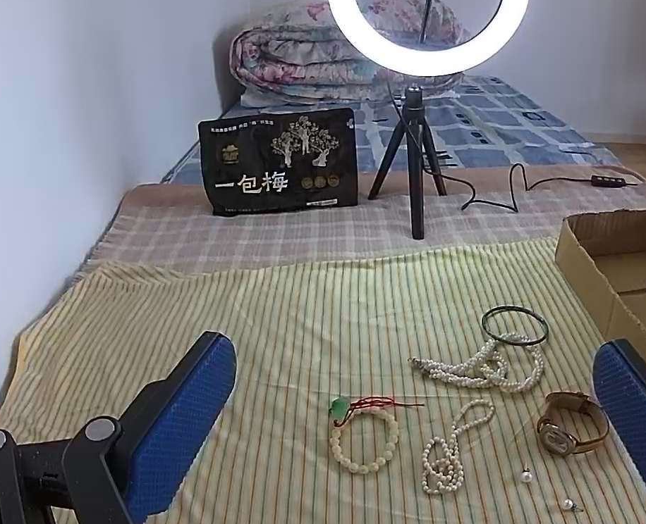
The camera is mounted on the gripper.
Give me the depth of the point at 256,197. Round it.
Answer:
65 centimetres
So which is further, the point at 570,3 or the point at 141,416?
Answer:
the point at 570,3
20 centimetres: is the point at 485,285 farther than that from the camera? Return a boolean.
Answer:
true
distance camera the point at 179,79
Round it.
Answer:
94 centimetres
